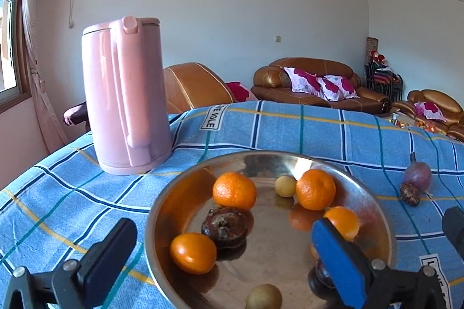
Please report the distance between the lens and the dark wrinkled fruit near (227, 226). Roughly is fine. 7 inches.
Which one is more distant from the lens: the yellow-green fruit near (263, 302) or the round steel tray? The round steel tray.
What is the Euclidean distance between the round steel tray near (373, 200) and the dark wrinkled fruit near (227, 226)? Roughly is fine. 6 inches.
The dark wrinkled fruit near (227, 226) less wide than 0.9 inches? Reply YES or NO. NO.
